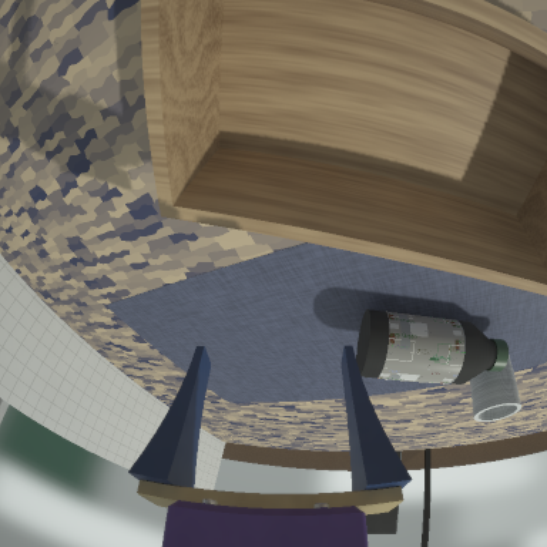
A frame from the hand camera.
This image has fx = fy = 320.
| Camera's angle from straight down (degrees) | 47° |
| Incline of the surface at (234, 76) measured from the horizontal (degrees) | 0° |
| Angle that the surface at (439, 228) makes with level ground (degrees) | 90° |
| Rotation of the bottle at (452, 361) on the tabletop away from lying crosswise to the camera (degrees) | 0° |
